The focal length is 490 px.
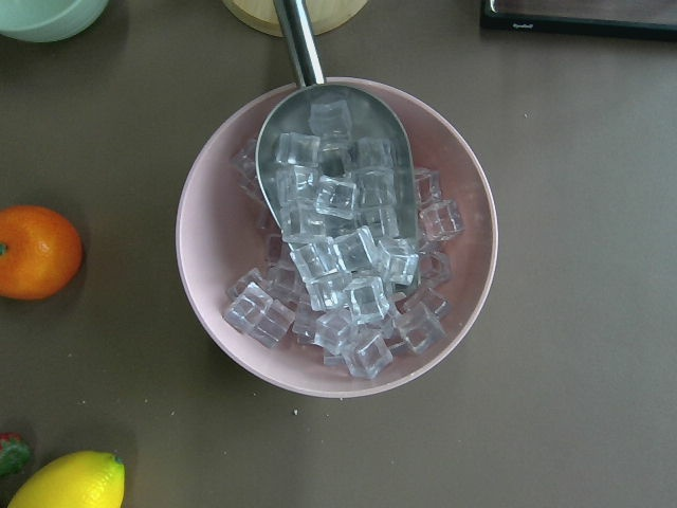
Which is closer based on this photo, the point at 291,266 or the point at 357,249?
the point at 357,249

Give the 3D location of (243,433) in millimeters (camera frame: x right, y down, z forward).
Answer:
(-75, 142, 383)

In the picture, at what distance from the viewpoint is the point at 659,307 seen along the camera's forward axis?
0.38m

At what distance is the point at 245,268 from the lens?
36.6cm

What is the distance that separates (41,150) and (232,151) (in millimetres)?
201

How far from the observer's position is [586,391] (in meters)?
0.38

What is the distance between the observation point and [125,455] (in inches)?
15.16

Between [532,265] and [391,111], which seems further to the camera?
[532,265]

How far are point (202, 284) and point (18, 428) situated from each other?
220mm

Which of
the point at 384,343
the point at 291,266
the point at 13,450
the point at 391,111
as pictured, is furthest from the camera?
the point at 13,450

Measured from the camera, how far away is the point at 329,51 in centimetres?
41.4

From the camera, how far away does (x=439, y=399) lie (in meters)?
0.38

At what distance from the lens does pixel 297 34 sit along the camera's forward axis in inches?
11.29

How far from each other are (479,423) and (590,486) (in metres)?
0.09

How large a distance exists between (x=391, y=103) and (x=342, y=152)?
0.04 m

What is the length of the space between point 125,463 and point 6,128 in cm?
29.9

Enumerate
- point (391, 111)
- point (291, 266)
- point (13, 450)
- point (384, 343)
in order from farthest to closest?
1. point (13, 450)
2. point (291, 266)
3. point (384, 343)
4. point (391, 111)

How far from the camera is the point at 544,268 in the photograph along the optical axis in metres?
0.39

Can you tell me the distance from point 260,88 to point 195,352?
226mm

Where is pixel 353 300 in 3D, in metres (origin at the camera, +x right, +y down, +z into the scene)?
(0.009, 0.030, 0.306)

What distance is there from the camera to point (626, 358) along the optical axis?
377 millimetres

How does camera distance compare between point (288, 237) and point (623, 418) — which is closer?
point (288, 237)

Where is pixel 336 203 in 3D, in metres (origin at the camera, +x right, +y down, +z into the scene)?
(-0.002, -0.031, 0.306)
